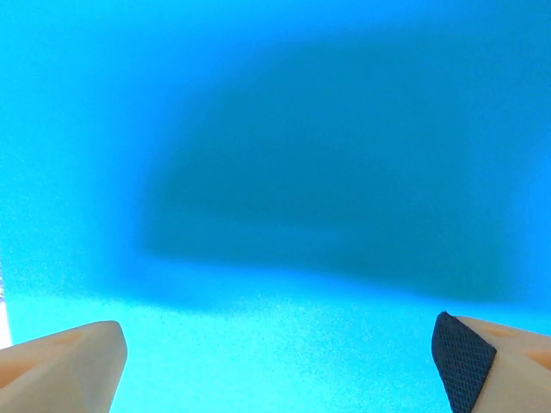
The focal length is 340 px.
1. depth from camera for pixel (302, 97)
[mm] Answer in JSON.
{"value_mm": 104}
2. Measure the straight-line distance from pixel (222, 394) to pixel (34, 175). [mm] Answer in JSON.
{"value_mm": 99}
3. Tell me if pixel (34, 175) is nearer to the camera than 80mm. Answer in JSON.
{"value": false}
4. Distance from camera to pixel (222, 394): does it exceed 50mm? Answer in JSON.
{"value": true}
5. Please identify which of pixel (84, 288) and pixel (448, 372) is nearest the camera. Answer in JSON.
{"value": "pixel (448, 372)"}
6. What distance is there between pixel (302, 97) and pixel (424, 64) (mm)? Answer in JSON.
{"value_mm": 38}
7. I need to know if pixel (424, 64) is closer than 200mm to the camera. Answer in JSON.
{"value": true}
